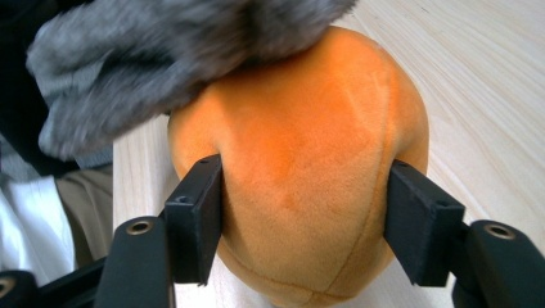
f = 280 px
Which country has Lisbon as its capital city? Lisbon is the capital city of Portugal.
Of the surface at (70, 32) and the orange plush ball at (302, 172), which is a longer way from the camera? surface at (70, 32)
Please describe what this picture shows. The picture shows a black two-jawed gripper around a rounded orange plush object above a pale wood-grain surface, with a grey furry item at the upper left.
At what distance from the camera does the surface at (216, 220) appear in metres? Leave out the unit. 0.083
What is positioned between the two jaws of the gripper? A rounded orange plush object is between the two jaws of the gripper.
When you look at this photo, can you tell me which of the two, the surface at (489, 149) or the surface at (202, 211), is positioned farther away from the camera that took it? surface at (489, 149)
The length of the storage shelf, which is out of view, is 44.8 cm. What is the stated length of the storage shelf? 44.8 cm
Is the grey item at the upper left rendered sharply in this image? No, the grey item appears somewhat blurred.
